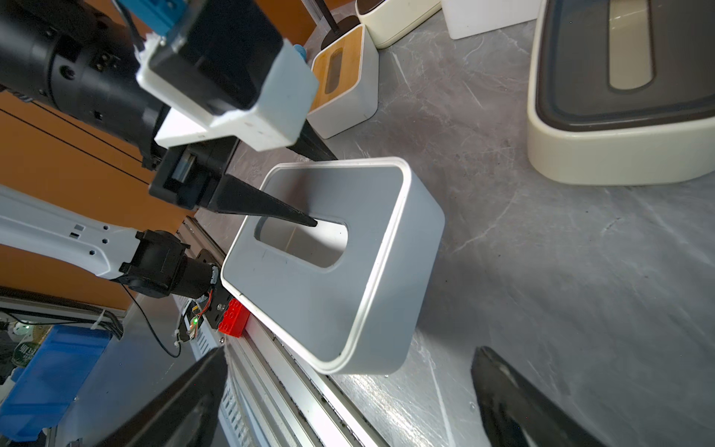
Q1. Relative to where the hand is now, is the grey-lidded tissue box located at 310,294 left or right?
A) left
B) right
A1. A

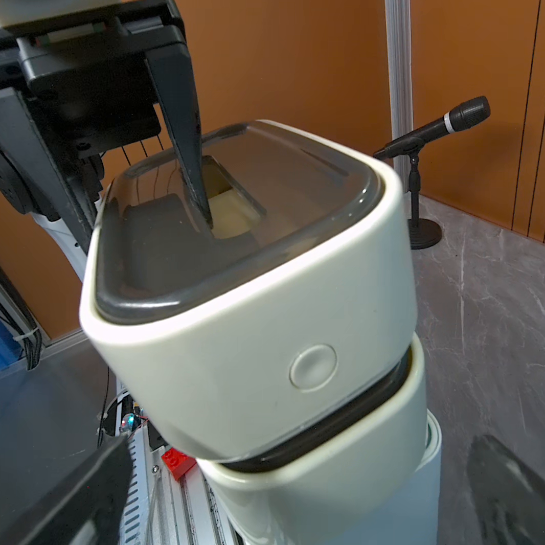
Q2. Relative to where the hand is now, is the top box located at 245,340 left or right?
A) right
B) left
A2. B

